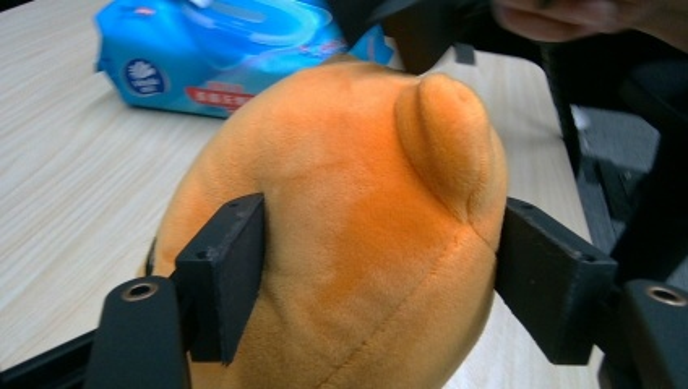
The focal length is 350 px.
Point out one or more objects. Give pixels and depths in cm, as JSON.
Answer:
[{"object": "toy", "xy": [344, 205], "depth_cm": 8.6}]

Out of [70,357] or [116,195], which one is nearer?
[70,357]

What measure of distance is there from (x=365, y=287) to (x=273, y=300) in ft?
0.080

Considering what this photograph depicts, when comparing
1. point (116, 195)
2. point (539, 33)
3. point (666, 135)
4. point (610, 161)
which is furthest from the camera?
point (610, 161)

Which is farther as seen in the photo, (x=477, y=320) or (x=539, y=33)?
(x=539, y=33)

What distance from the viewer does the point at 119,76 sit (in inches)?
10.14

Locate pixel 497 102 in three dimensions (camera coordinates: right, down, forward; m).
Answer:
(0.140, -0.084, 0.321)

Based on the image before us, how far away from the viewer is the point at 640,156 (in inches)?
53.67

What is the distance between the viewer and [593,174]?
128.0 cm

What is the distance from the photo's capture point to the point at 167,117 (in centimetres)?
27.6

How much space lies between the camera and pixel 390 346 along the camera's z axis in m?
0.078

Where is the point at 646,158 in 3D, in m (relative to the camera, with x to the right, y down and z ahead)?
(1.179, -0.144, 1.361)

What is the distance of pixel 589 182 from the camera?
4.109ft

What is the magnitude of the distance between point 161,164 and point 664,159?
1.361 feet

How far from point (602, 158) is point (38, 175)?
1.644 m

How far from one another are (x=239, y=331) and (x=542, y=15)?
0.616 ft

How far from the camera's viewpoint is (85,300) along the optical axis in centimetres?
17.0

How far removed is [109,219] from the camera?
0.204m
